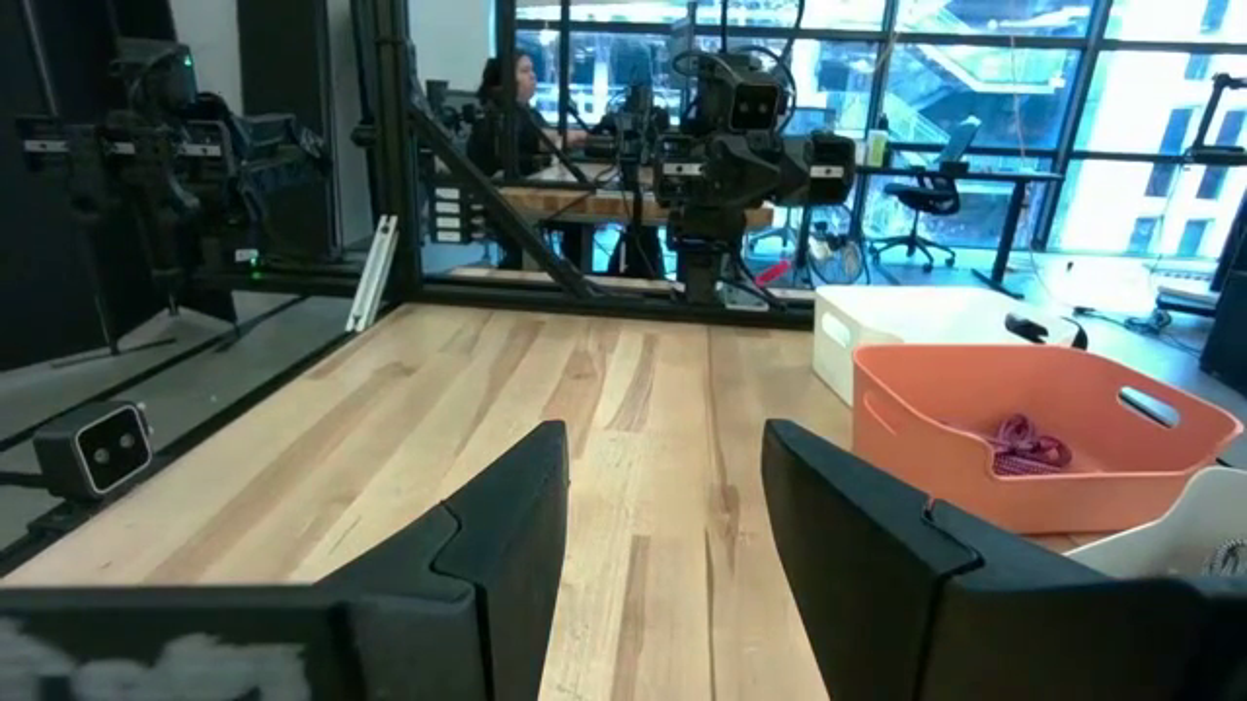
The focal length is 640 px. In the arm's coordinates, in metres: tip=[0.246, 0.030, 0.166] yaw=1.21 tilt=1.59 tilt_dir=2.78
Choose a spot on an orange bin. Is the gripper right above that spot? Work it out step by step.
Orange bin: at (938, 392)
Going straight down, the gripper lands: below the image
Gap right in the image: about 0.231 m
Gap up in the image: about 0.352 m
Image right, in the arm's axes = (cos(yaw), sin(yaw)) = (cos(1.21), sin(1.21)) = (0.353, 0.936)
Image up, in the arm's axes = (-sin(yaw), cos(yaw)) = (-0.936, 0.353)
Move = gap right * image right + gap up * image up = 0.231 * (0.353, 0.936) + 0.352 * (-0.936, 0.353) = (-0.248, 0.340) m
New position = tip + move = (0.246, 0.030) + (-0.248, 0.340) = (-0.002, 0.370) m
Distance to move = sqrt((-0.248)^2 + 0.340^2) = 0.421 m
Lined up (within 0.02 m)? 0.421 >= 0.02, so no
